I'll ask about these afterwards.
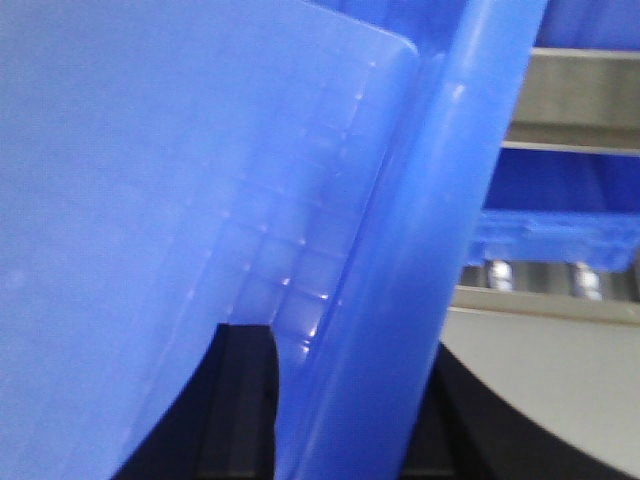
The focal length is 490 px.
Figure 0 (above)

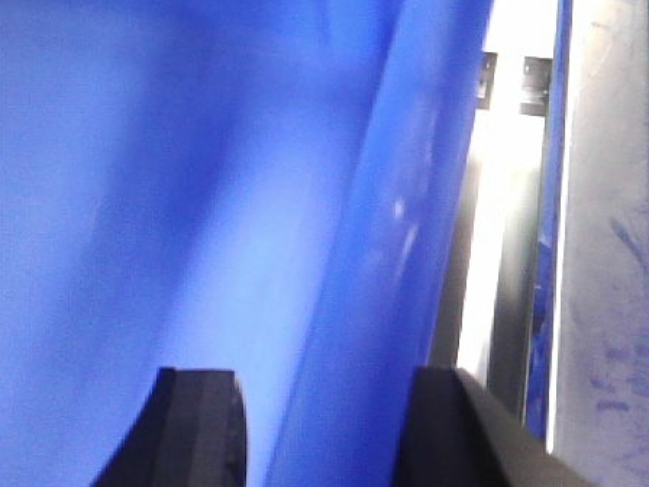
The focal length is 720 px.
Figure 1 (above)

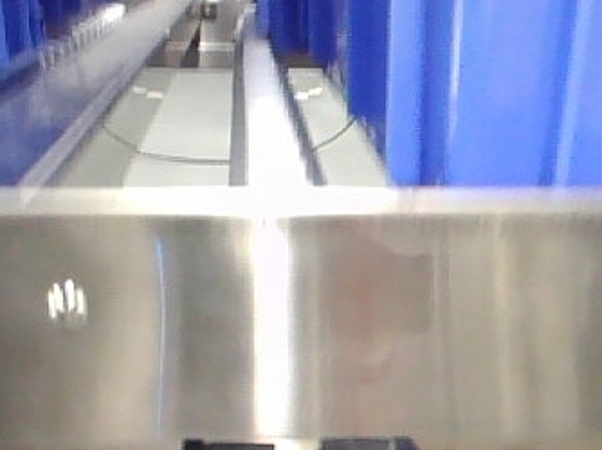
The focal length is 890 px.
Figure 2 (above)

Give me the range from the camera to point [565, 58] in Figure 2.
Around 226 mm.
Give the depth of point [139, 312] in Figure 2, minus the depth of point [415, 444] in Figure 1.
122 mm.
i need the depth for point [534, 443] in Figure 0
Around 67 mm.
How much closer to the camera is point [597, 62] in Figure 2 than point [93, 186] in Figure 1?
59 mm.
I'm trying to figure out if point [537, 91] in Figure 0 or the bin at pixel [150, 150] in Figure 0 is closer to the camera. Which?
The bin at pixel [150, 150] in Figure 0.
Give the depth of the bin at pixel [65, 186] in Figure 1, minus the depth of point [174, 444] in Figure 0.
217 mm.
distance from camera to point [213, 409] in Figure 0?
Around 80 mm.
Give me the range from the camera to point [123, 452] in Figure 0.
Around 224 mm.
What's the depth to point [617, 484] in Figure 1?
Around 237 mm.
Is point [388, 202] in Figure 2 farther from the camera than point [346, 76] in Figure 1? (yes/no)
No.
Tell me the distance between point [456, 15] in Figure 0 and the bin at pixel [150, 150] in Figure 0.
Around 168 mm.
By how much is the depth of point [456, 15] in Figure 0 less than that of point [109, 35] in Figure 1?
77 mm.
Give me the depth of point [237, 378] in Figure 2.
Around 225 mm.
